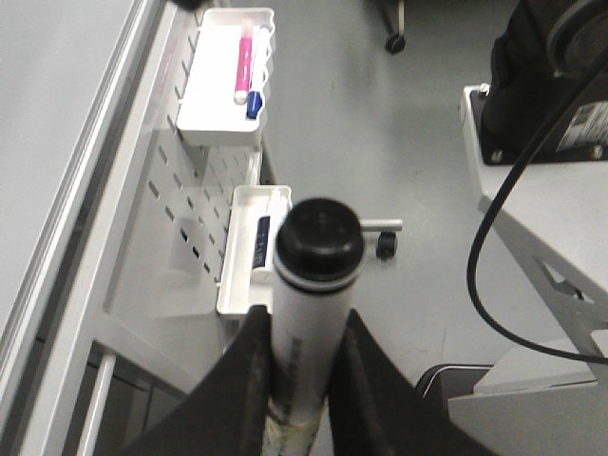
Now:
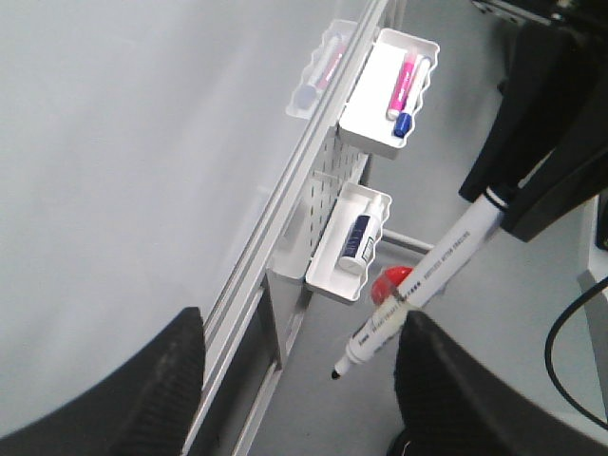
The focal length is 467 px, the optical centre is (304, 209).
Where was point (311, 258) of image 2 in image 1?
[218, 284]
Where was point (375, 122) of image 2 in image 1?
[226, 111]
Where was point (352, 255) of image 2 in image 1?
[262, 263]
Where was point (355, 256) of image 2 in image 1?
[265, 265]
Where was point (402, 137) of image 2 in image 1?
[255, 118]
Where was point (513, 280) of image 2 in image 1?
[459, 230]
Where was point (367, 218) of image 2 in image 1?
[267, 218]
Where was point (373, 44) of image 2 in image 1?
[199, 29]
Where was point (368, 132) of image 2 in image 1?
[215, 125]
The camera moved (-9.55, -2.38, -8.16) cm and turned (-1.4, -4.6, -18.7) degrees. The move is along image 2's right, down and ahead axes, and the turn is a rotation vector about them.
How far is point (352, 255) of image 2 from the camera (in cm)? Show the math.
In image 1: (262, 263)
Lens distortion: small
Corrected for the turn = (262, 263) rotated by (1.4, 4.6, 18.7) degrees = (286, 241)
Parallax in x = 286 − 352 = -66 px
Pixels from centre = 286 − 304 = -18 px
Depth = (focal length × move right − pixels from centre × move ahead) ÷ parallax = (467 × (-9.55) − (-18) × (-8.16)) ÷ (-66) = (-4459.85 − 146.88) ÷ (-66) = -4606.73 ÷ (-66) = 69.8 cm
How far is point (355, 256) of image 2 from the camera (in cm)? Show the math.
In image 1: (265, 265)
Lens distortion: small
Corrected for the turn = (265, 265) rotated by (1.4, 4.6, 18.7) degrees = (288, 244)
Parallax in x = 288 − 355 = -67 px
Pixels from centre = 288 − 304 = -16 px
Depth = (focal length × move right − pixels from centre × move ahead) ÷ parallax = (467 × (-9.55) − (-16) × (-8.16)) ÷ (-67) = (-4459.85 − 130.56) ÷ (-67) = -4590.41 ÷ (-67) = 68.5 cm
